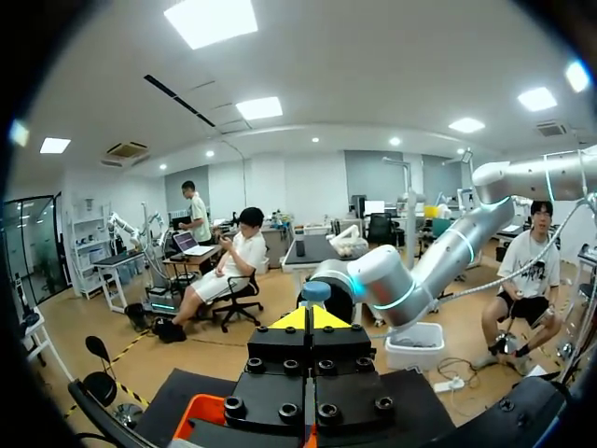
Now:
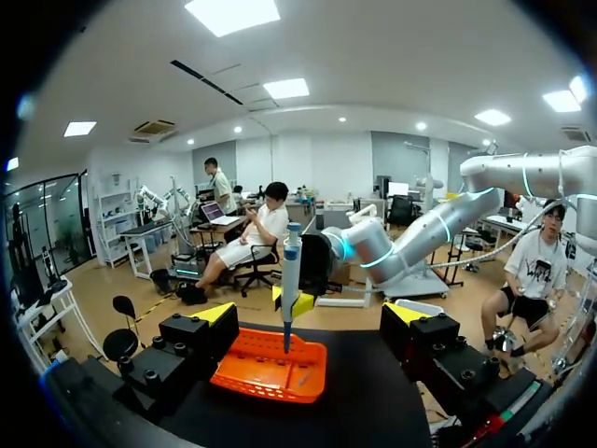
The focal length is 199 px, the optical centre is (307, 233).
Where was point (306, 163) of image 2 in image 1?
[279, 187]
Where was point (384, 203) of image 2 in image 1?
[361, 223]
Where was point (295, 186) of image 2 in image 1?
[269, 211]
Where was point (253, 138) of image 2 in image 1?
[225, 162]
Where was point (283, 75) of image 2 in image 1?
[256, 93]
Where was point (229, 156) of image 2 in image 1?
[202, 181]
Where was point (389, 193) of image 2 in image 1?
[366, 212]
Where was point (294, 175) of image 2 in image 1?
[268, 200]
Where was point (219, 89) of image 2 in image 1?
[192, 109]
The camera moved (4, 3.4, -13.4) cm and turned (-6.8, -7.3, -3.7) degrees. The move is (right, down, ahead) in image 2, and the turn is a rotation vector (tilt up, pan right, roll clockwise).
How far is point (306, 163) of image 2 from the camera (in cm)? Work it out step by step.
Match in image 1: (279, 187)
Lens distortion: small
Without the rotation = (279, 187) rotated by (6.8, 7.3, 3.7) degrees = (308, 161)
Parallax in x = 308 - 306 = 2 px, too small to triangulate
Estimated depth ≈ 468.4 cm
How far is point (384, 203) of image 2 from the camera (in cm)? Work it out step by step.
Match in image 1: (361, 223)
Lens distortion: small
Without the rotation = (361, 223) rotated by (6.8, 7.3, 3.7) degrees = (392, 203)
Parallax in x = 392 - 384 = 8 px, too small to triangulate
Estimated depth ≈ 413.8 cm
